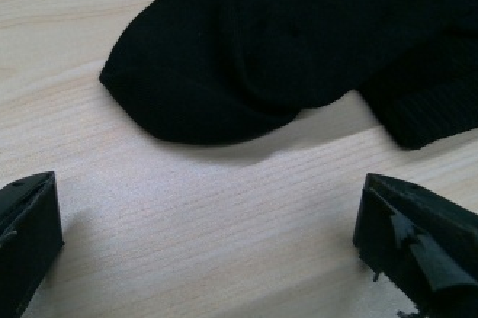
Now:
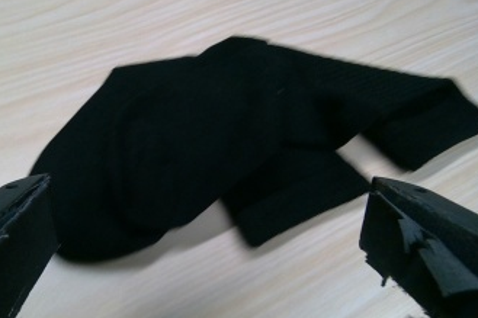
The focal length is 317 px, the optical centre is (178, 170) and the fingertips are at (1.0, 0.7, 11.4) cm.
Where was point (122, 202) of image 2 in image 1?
[243, 71]
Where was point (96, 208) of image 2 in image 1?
[206, 79]
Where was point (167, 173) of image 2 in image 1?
[298, 48]
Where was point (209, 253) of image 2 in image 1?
[350, 150]
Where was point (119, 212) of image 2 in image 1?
[237, 85]
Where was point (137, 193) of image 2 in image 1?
[260, 65]
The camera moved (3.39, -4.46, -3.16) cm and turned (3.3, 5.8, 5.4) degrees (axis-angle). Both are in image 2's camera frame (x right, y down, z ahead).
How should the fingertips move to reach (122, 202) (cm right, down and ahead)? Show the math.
In image 1: (243, 71)
Lens distortion: small
Without the rotation = (243, 71) rotated by (-3.3, -5.8, -5.4) degrees = (201, 88)
Parallax in y = 88 - 202 = -114 px
Pixels from centre = 88 - 170 = -82 px
Depth = (focal length * move down - pixels from centre * move ahead) / parallax = (317 * (-4.46) - (-82) * (-3.16)) / (-114) = (-1413.82 - 259.12) / (-114) = -1672.94 / (-114) = 14.7 cm
Right of the camera = (x - centre x) * depth / focal length = (122 - 178) * 14.7 / 317 = -2.6 cm
Down from the camera = (y - centre y) * depth / focal length = (202 - 170) * 14.7 / 317 = 1.5 cm
Offset = (right, down, depth) - fingertips = (-2.6, 1.5, 14.7) - (1.0, 0.7, 11.4) = (-3.6, 0.8, 3.3) cm
Between the fingers? no
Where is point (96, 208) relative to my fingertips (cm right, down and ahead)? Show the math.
In image 1: (206, 79)
Lens distortion: small
Without the rotation = (206, 79) rotated by (-3.3, -5.8, -5.4) degrees = (166, 98)
Parallax in y = 98 - 208 = -110 px
Pixels from centre = 98 - 170 = -72 px
Depth = (focal length * move down - pixels from centre * move ahead) / parallax = (317 * (-4.46) - (-72) * (-3.16)) / (-110) = (-1413.82 - 227.52) / (-110) = -1641.34 / (-110) = 14.9 cm
Right of the camera = (x - centre x) * depth / focal length = (96 - 178) * 14.9 / 317 = -3.9 cm
Down from the camera = (y - centre y) * depth / focal length = (208 - 170) * 14.9 / 317 = 1.8 cm
Offset = (right, down, depth) - fingertips = (-3.9, 1.8, 14.9) - (1.0, 0.7, 11.4) = (-4.9, 1.1, 3.5) cm
Between the fingers? no
